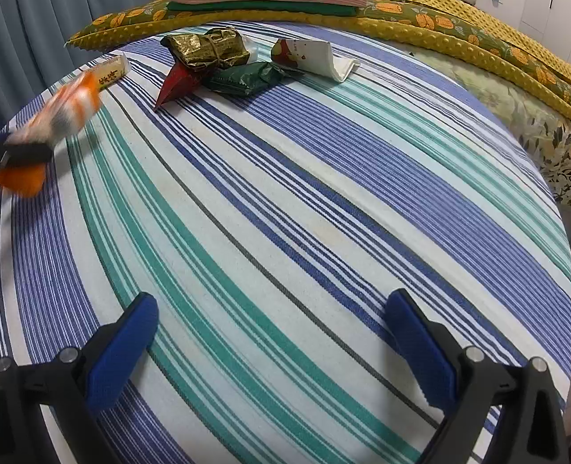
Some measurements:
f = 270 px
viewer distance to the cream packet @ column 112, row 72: 223mm.
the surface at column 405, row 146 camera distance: 175mm.
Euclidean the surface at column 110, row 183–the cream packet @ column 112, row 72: 182mm.
